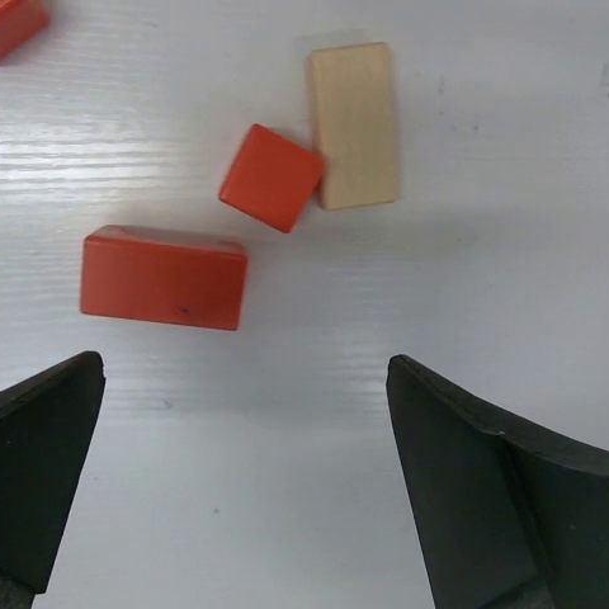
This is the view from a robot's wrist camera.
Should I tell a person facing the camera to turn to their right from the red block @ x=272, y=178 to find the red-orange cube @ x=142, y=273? yes
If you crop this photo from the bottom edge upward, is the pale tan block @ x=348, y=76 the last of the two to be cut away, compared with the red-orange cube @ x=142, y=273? yes
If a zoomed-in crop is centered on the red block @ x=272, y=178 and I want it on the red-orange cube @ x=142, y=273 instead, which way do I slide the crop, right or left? left
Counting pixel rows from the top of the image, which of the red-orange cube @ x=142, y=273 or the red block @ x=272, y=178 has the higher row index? the red-orange cube
